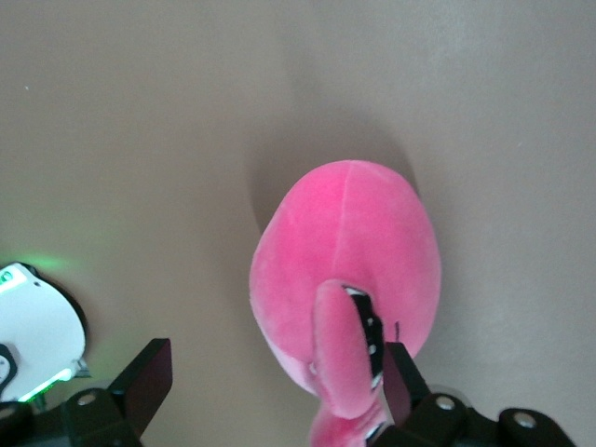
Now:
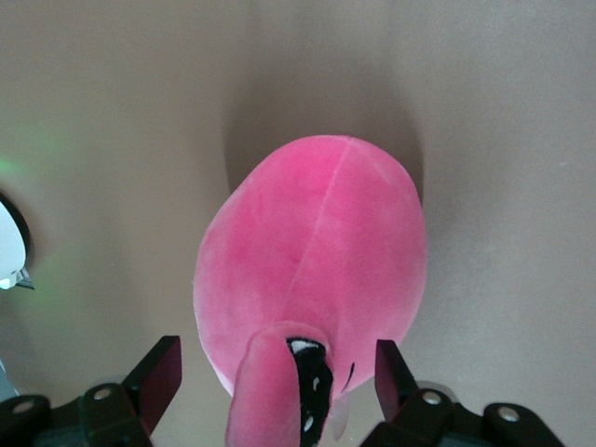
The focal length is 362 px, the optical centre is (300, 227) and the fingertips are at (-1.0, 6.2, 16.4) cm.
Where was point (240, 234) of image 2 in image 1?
[284, 242]
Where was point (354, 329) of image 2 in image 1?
[390, 290]
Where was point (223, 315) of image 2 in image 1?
[284, 305]
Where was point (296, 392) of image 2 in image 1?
[358, 318]
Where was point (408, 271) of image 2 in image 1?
[422, 243]
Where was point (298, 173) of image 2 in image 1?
[319, 188]
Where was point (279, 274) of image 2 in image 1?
[323, 258]
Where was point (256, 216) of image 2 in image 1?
[294, 225]
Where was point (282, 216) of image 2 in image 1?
[314, 219]
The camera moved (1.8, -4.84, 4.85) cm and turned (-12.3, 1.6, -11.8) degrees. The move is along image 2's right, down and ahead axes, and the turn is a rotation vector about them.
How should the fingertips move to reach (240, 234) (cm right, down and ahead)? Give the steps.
Same point in image 1: (284, 242)
Lens distortion: small
With the camera's turn undone = (284, 242) rotated by (12.3, -1.6, 11.8) degrees = (279, 159)
Shift in y = 159 - 234 = -75 px
Pixels from centre = 159 - 227 = -68 px
Depth = (focal length * move down - pixels from centre * move ahead) / shift = (362 * (-4.84) - (-68) * 4.85) / (-75) = (-1752.08 - (-329.8)) / (-75) = -1422.28 / (-75) = 19.0 cm
Right of the camera = (x - centre x) * depth / focal length = (240 - 300) * 19.0 / 362 = -3.1 cm
Down from the camera = (y - centre y) * depth / focal length = (234 - 227) * 19.0 / 362 = 0.4 cm
Offset = (right, down, depth) - fingertips = (-3.1, 0.4, 19.0) - (-1.0, 6.2, 16.4) = (-2.1, -5.8, 2.6) cm
Would the fingertips close on that exact spot? no
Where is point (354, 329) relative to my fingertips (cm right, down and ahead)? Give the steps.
Same point in image 1: (390, 290)
Lens distortion: small
With the camera's turn undone = (390, 290) rotated by (12.3, -1.6, 11.8) degrees = (371, 228)
Shift in y = 228 - 329 = -101 px
Pixels from centre = 228 - 227 = 1 px
Depth = (focal length * move down - pixels from centre * move ahead) / shift = (362 * (-4.84) - 1 * 4.85) / (-101) = (-1752.08 - 4.85) / (-101) = -1756.93 / (-101) = 17.4 cm
Right of the camera = (x - centre x) * depth / focal length = (354 - 300) * 17.4 / 362 = 2.6 cm
Down from the camera = (y - centre y) * depth / focal length = (329 - 227) * 17.4 / 362 = 4.9 cm
Offset = (right, down, depth) - fingertips = (2.6, 4.9, 17.4) - (-1.0, 6.2, 16.4) = (3.6, -1.3, 1.0) cm
Would the fingertips close on that exact spot? maybe
